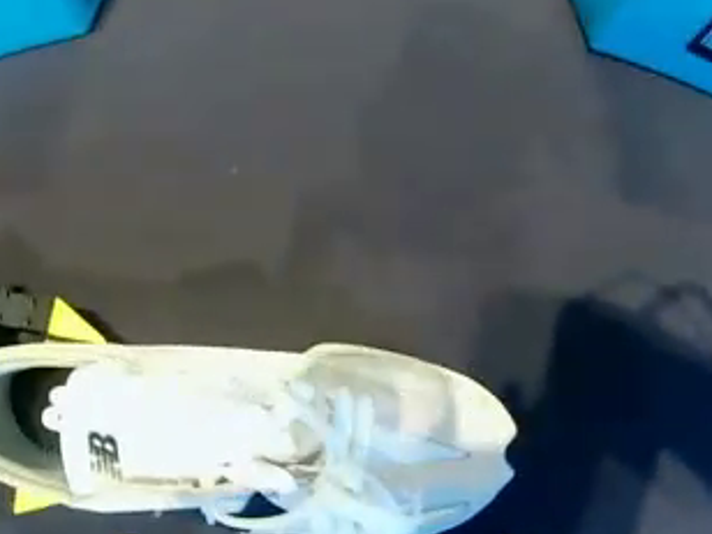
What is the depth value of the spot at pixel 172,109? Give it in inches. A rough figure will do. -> That's 12 in.
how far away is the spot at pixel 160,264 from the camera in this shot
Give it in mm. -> The spot at pixel 160,264 sits about 281 mm away.
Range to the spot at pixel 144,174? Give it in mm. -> Roughly 296 mm from the viewpoint.
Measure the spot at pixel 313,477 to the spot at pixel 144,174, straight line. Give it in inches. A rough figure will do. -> ~9 in
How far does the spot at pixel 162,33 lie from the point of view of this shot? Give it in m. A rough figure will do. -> Roughly 0.33 m from the viewpoint.
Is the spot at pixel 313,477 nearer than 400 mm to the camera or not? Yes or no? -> Yes
